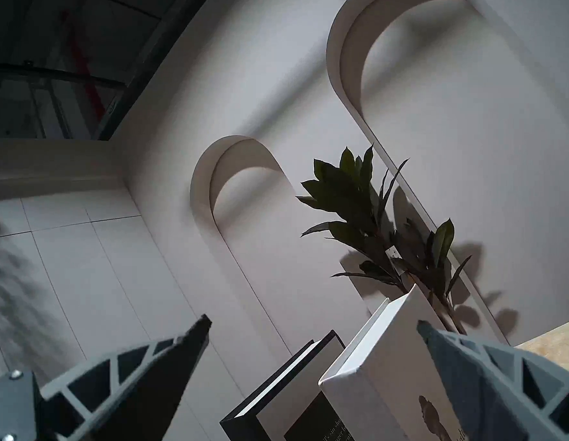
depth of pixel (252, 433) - 23.9 cm
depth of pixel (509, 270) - 138.4 cm
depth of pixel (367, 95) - 169.6 cm
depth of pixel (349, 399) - 19.0 cm
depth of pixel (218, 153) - 218.1 cm
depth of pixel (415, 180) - 160.4 cm
